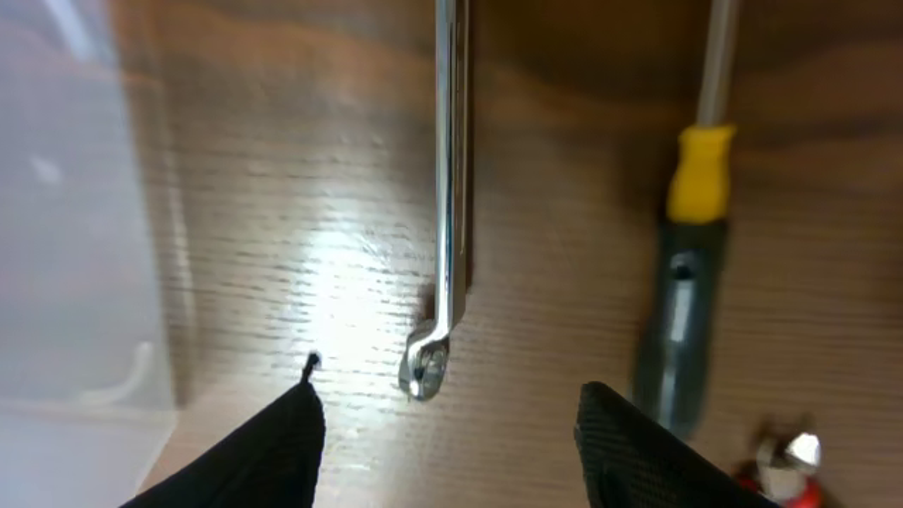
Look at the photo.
- the screwdriver at (672, 353) lateral offset from jaws: right: 6.6 centimetres
- gripper advance needed to reach the screwdriver at (672, 353): 3.8 centimetres
